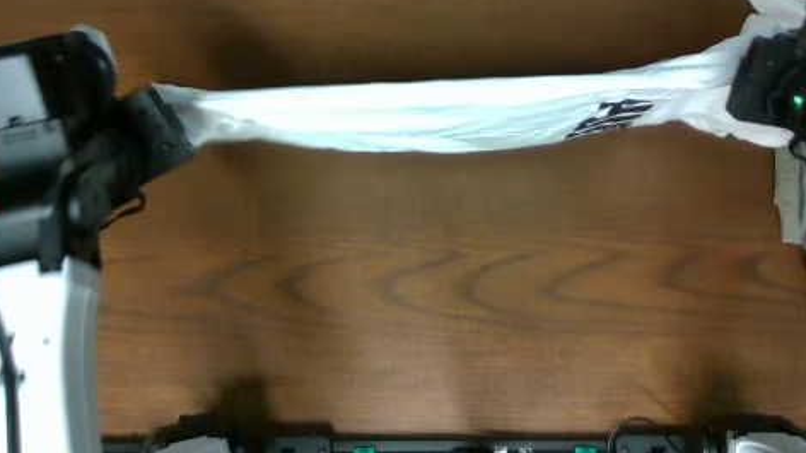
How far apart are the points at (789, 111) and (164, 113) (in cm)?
46.5
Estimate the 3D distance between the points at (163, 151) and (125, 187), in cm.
5.1
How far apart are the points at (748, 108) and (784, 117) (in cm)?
2.9
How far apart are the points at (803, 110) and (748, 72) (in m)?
0.056
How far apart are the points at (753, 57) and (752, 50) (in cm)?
0.6
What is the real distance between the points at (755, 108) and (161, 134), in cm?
45.8
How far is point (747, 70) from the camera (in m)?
0.585
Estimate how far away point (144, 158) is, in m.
0.592
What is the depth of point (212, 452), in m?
0.660
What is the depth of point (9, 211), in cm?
43.5
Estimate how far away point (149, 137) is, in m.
0.607
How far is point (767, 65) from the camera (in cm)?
58.3
